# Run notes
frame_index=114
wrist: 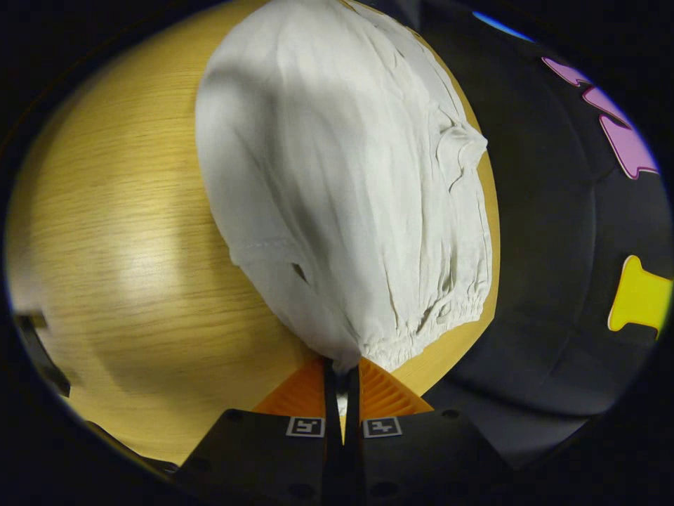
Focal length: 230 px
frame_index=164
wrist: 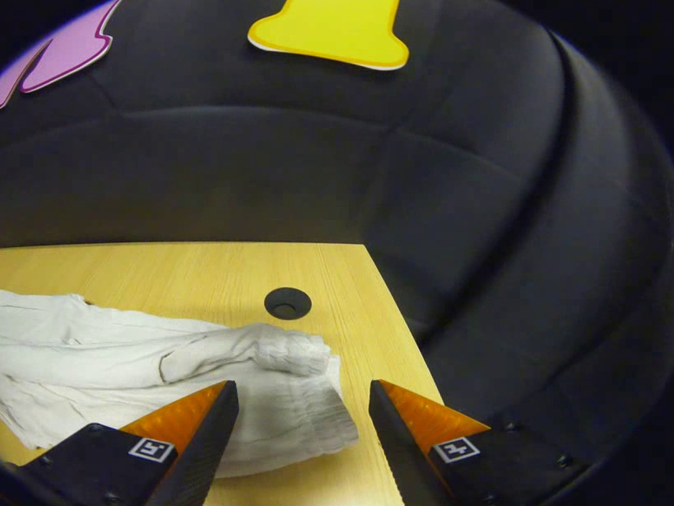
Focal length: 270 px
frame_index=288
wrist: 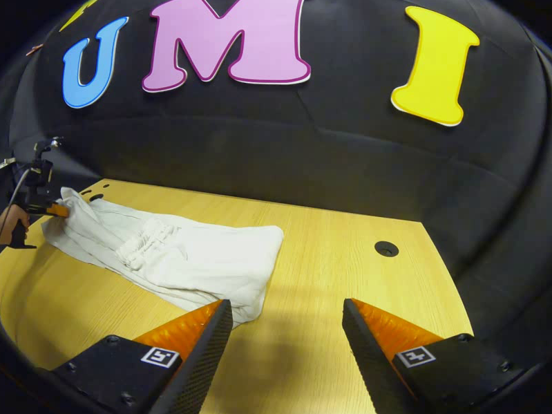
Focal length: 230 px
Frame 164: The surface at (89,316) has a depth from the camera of 185 millimeters.
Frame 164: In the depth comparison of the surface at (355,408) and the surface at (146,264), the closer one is the surface at (355,408).
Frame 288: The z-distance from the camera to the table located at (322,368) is 201 millimeters.
